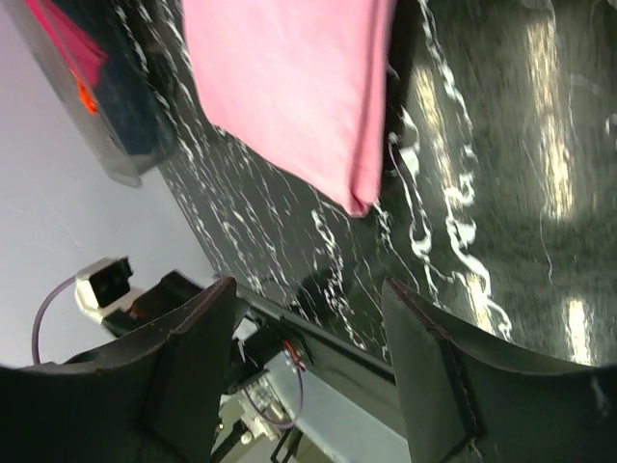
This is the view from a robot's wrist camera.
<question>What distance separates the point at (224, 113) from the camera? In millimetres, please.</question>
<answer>373 mm</answer>
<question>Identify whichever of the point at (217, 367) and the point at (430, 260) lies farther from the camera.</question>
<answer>the point at (430, 260)</answer>
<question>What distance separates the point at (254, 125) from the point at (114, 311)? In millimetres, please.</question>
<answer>240 mm</answer>
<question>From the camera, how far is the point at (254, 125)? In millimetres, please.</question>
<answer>335 mm</answer>
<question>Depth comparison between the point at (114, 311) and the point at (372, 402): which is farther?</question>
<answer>the point at (372, 402)</answer>
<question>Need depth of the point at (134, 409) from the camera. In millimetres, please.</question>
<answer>64 mm</answer>
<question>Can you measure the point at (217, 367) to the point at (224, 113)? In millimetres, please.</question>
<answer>308 mm</answer>
